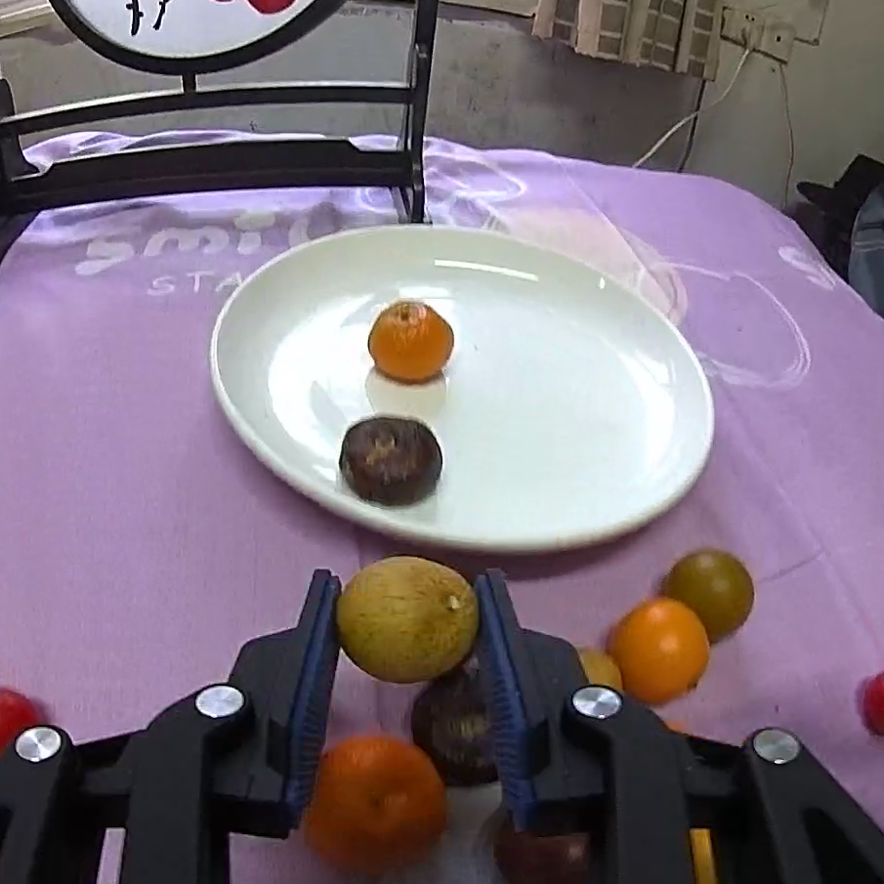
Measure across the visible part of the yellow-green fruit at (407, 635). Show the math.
Real size: about 2.5 cm
Edge pixels: (407, 557), (407, 684)
Apparent size = 684 - 557 = 127 px
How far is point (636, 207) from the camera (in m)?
0.493
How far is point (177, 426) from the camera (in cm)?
27.9
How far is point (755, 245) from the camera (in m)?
0.477
